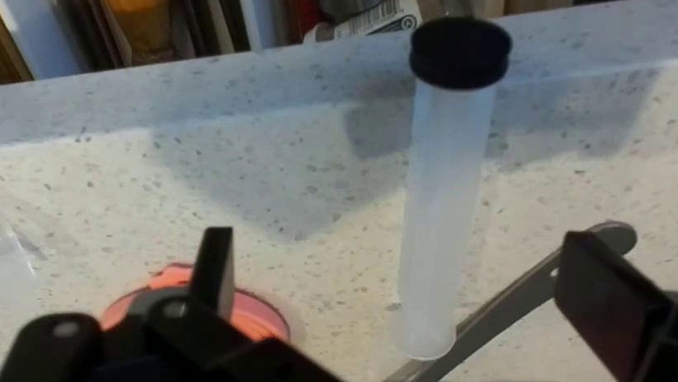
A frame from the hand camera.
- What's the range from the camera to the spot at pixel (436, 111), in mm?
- 193 mm.
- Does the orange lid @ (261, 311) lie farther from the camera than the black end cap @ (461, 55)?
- Yep.
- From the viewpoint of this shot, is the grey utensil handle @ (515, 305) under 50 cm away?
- Yep.
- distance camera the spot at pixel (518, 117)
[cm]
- 20.9 cm.
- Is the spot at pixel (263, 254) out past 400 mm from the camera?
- Nope.
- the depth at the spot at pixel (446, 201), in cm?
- 22.7 cm.
